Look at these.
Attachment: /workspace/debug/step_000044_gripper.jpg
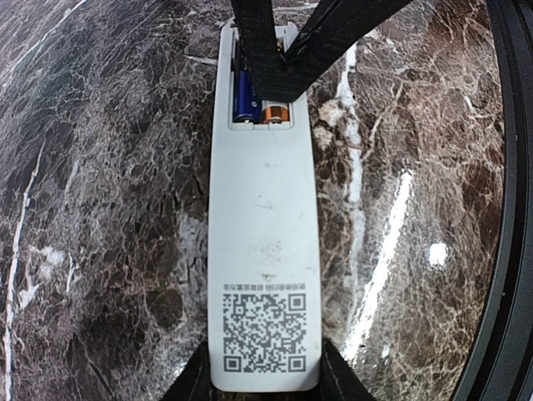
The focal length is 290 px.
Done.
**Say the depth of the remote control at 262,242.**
87 mm

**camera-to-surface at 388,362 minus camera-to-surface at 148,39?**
-55 mm

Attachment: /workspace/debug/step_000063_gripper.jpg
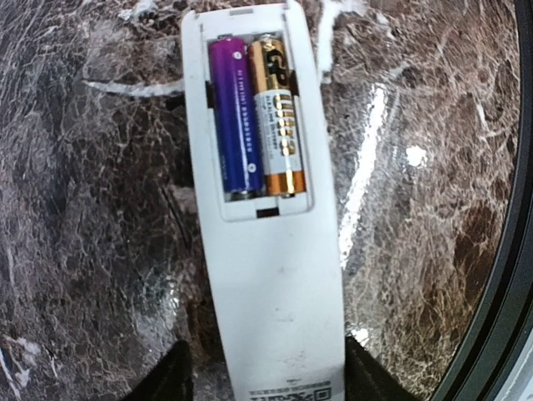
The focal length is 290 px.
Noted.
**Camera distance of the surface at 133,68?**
88 mm

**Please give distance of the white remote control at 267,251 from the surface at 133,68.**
79 mm

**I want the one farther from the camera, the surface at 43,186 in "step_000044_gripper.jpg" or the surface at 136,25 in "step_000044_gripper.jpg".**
the surface at 136,25 in "step_000044_gripper.jpg"

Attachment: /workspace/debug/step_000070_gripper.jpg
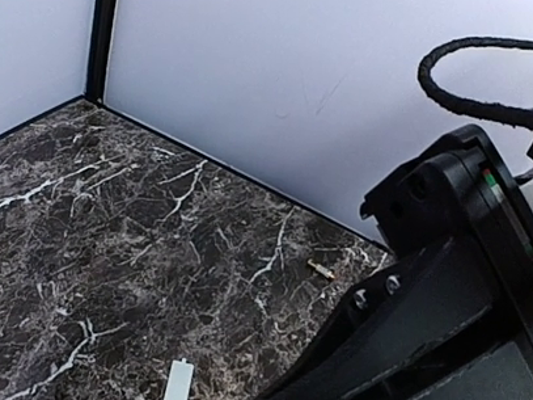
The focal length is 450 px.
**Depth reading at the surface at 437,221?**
122 mm

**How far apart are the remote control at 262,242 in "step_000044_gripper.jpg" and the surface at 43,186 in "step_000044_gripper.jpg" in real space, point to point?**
125 mm

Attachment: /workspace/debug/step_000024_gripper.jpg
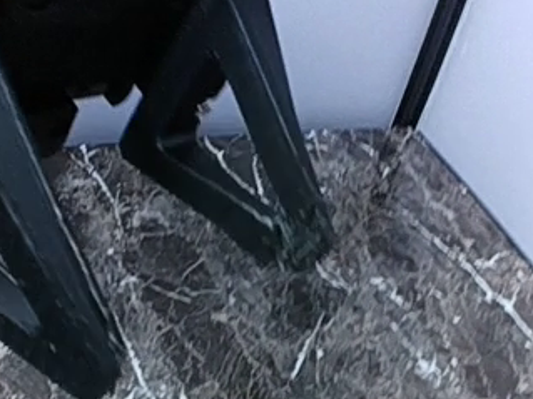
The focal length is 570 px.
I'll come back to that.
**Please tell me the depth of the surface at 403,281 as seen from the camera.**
623 mm

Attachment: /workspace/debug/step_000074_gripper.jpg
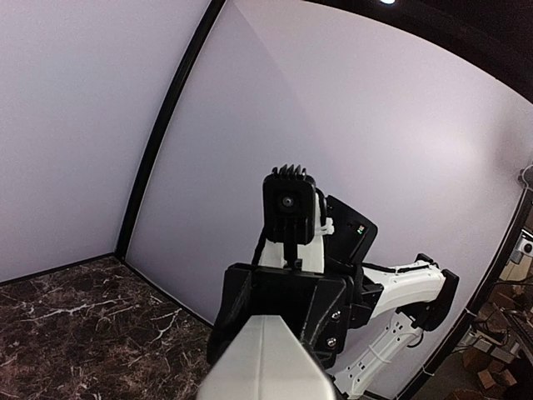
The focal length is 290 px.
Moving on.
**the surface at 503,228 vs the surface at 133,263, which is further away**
the surface at 133,263

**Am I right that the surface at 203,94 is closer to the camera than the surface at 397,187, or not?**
no

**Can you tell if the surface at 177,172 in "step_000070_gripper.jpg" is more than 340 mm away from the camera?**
yes

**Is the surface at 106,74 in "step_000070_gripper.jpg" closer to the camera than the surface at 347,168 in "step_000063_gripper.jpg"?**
no

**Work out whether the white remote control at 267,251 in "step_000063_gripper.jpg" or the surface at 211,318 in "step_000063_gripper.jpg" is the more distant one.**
the surface at 211,318 in "step_000063_gripper.jpg"

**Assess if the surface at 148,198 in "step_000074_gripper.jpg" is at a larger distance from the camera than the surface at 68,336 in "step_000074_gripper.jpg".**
yes

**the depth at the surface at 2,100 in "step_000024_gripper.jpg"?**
82 mm

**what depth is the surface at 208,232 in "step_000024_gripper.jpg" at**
616 mm

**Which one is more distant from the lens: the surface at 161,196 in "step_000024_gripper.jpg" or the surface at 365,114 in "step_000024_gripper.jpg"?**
the surface at 365,114 in "step_000024_gripper.jpg"

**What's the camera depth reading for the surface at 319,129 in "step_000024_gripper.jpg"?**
902 mm

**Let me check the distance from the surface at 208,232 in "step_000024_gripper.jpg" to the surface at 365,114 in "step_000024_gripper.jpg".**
415 mm

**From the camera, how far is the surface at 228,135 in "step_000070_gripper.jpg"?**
827 mm

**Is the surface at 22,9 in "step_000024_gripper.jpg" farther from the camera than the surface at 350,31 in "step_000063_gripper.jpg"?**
yes

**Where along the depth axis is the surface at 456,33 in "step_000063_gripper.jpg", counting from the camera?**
87 mm

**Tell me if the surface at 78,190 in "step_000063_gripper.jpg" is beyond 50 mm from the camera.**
yes

